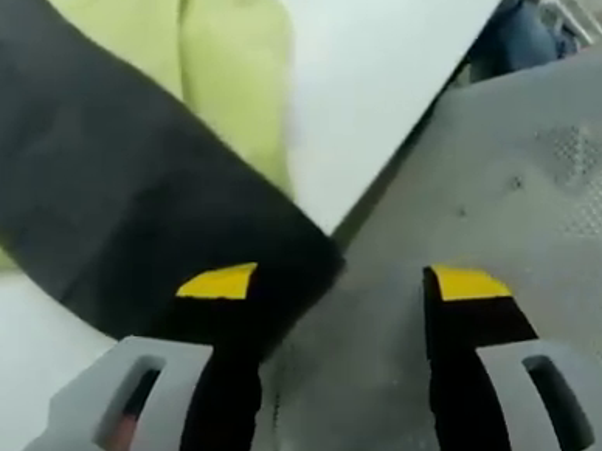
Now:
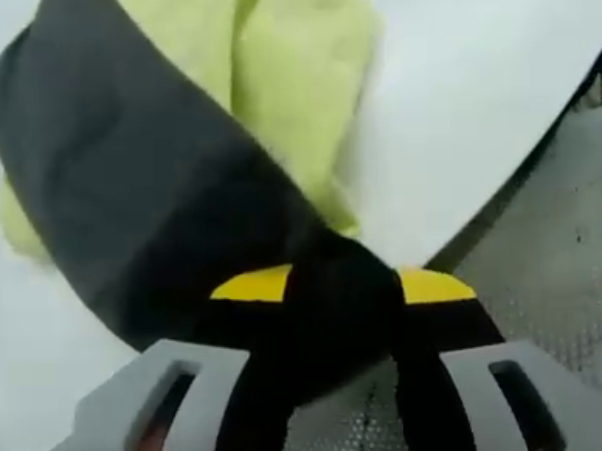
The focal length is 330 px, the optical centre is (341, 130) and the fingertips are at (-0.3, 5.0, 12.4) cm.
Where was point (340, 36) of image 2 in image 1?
[263, 31]
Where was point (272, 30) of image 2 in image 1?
[201, 27]
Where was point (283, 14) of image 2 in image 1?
[209, 12]
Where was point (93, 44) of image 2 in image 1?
[25, 35]
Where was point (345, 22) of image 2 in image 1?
[266, 18]
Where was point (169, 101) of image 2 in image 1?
[116, 92]
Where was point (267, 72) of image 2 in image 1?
[199, 65]
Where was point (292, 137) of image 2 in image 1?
[230, 125]
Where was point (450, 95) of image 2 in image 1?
[353, 80]
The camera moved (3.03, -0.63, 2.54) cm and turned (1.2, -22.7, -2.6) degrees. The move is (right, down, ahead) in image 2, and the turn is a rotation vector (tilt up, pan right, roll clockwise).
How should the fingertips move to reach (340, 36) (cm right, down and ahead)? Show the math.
Same point in image 1: (263, 31)
Lens distortion: too large to triangulate
Depth by eye ≈ 15.4 cm
Right of the camera = (x − centre x) × depth / focal length = (340 − 341) × 15.4 / 330 = 0.0 cm
Down from the camera = (y − centre y) × depth / focal length = (36 − 130) × 15.4 / 330 = -4.4 cm
Offset = (right, down, depth) − fingertips = (0.0, -4.4, 15.4) − (-0.3, 5.0, 12.4) = (0.3, -9.4, 3.0) cm
Is that point where the fingertips would close? no
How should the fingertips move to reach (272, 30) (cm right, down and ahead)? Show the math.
Same point in image 1: (201, 27)
Lens distortion: too large to triangulate
Depth by eye ≈ 15.0 cm
Right of the camera ≈ -3.3 cm
Down from the camera ≈ -4.8 cm
Offset = (right, down, depth) − fingertips = (-3.3, -4.8, 15.0) − (-0.3, 5.0, 12.4) = (-3.0, -9.8, 2.6) cm
Is that point where the fingertips would close? no
